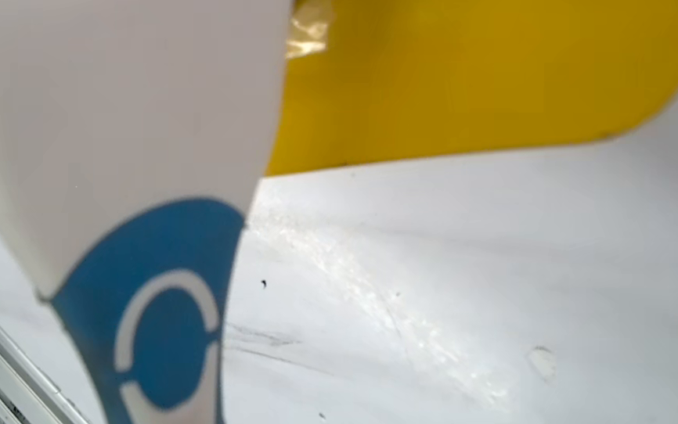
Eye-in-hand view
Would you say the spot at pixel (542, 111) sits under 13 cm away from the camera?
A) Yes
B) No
B)
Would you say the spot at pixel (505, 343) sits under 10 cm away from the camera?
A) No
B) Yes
A)
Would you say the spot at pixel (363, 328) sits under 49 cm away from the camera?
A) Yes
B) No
A)
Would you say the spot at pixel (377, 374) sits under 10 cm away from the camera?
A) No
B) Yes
A)
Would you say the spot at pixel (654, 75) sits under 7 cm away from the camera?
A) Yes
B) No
B)
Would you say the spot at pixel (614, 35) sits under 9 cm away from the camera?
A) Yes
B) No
B)
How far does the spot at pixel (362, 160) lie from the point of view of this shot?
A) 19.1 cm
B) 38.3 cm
A)
